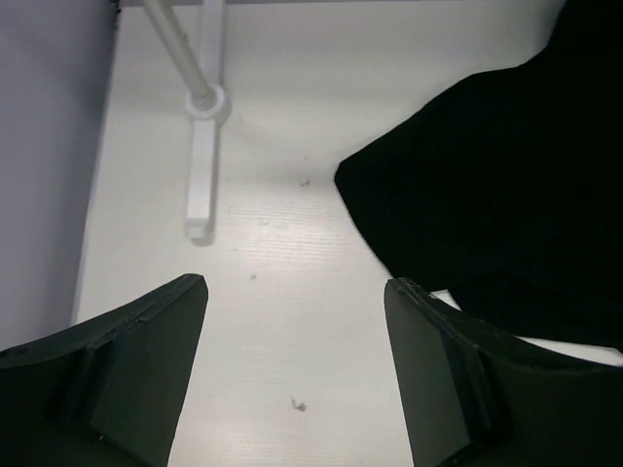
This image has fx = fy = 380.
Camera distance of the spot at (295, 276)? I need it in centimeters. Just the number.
47.1

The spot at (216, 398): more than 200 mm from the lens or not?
yes

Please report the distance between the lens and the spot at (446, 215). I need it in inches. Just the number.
17.9

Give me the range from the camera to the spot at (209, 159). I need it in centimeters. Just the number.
49.0

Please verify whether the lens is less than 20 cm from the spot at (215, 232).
no

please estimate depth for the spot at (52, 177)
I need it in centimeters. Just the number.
48.7

